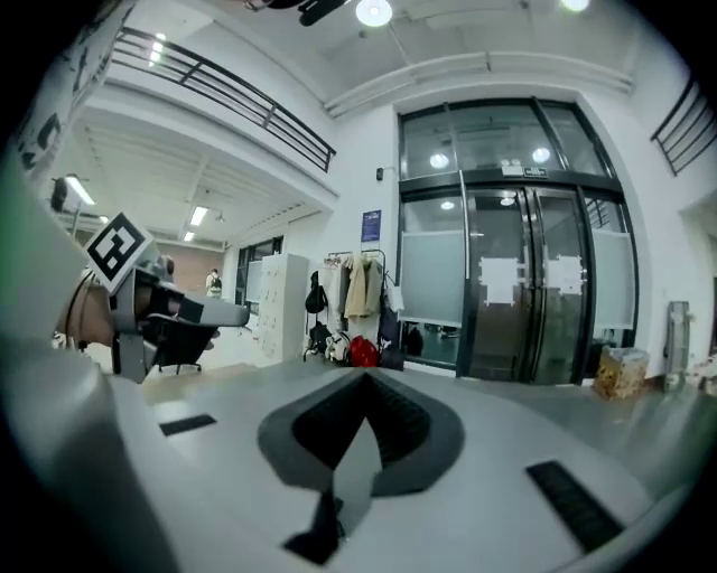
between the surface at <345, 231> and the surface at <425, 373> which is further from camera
The surface at <345, 231>
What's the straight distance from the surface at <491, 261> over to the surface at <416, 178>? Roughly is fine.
Approximately 1.6 m
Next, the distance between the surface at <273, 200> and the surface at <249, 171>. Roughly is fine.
Approximately 1.3 m
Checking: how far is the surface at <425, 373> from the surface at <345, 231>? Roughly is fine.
Approximately 2.4 m
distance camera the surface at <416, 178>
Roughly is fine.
Approximately 2.3 m
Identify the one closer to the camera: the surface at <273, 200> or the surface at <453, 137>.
The surface at <453, 137>
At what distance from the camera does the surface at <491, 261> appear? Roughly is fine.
Approximately 1.9 m
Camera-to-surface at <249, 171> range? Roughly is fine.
Approximately 1.6 m
